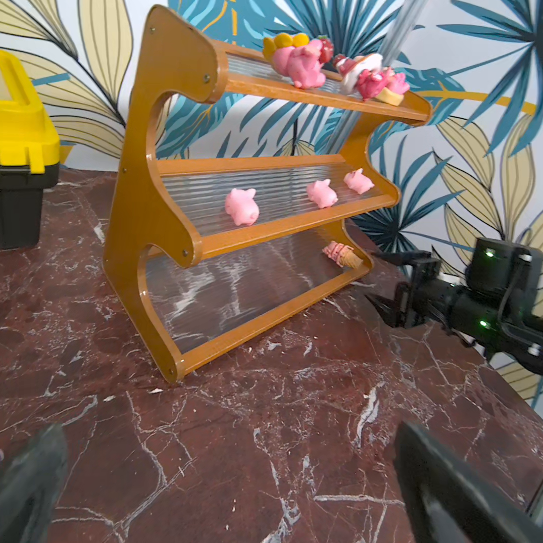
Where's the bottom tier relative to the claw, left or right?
left
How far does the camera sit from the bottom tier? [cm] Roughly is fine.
52
